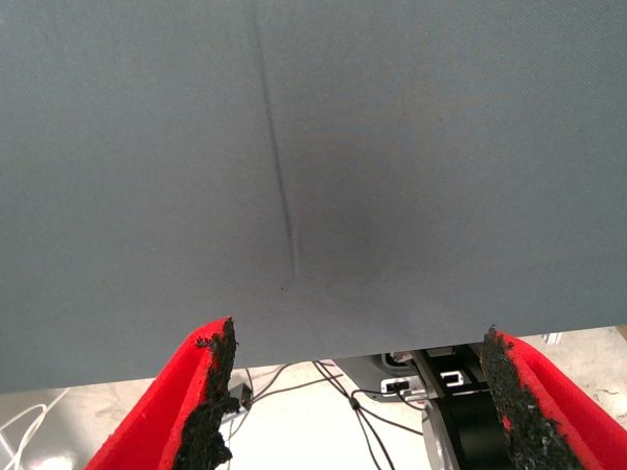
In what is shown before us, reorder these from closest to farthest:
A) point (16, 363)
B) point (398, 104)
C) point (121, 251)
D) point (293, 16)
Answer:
1. point (293, 16)
2. point (398, 104)
3. point (121, 251)
4. point (16, 363)

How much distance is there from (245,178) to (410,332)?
16.2 centimetres

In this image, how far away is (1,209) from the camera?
247mm

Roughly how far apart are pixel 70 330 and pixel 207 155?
163mm

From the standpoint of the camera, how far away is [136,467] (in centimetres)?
6.1

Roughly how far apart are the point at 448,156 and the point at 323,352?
0.163 meters

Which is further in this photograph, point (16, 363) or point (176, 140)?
point (16, 363)

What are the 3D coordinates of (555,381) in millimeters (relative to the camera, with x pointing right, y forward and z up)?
(46, 75, -28)

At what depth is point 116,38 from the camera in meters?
0.212

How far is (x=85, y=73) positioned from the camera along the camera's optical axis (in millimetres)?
218

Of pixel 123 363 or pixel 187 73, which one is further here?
pixel 123 363

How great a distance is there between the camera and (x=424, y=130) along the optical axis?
237 mm

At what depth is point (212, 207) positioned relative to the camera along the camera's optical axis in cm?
25.1

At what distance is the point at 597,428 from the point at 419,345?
0.242 m

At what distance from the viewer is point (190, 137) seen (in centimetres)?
23.3

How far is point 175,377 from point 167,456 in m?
0.017

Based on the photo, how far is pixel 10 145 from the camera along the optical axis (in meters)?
0.232

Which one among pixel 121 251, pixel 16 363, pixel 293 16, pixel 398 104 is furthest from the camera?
pixel 16 363

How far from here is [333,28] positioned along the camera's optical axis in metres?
0.213

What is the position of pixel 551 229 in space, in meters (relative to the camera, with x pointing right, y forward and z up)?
(0.158, 0.266, 0.004)

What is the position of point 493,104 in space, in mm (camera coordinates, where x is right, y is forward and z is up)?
(103, 232, 75)

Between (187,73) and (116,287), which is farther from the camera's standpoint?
(116,287)

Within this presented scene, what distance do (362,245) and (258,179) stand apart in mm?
79
